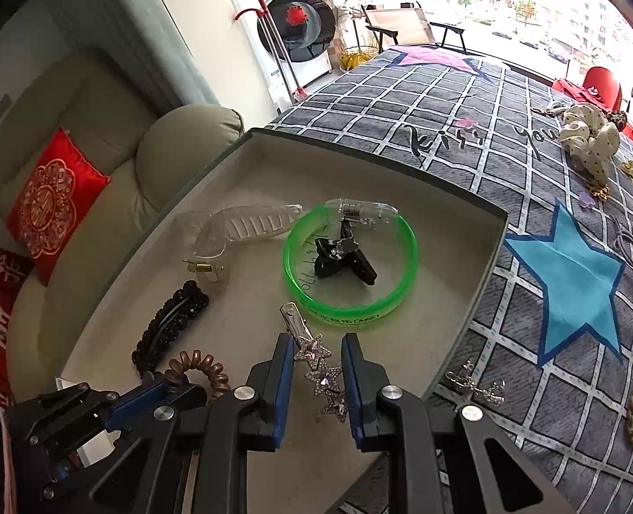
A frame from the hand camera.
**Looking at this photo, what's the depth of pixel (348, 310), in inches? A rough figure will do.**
5

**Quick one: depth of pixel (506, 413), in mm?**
93

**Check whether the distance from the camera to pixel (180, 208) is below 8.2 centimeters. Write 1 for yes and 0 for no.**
0

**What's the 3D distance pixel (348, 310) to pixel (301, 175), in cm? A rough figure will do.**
12

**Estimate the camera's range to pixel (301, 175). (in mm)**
196

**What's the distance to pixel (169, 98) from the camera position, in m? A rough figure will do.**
0.67

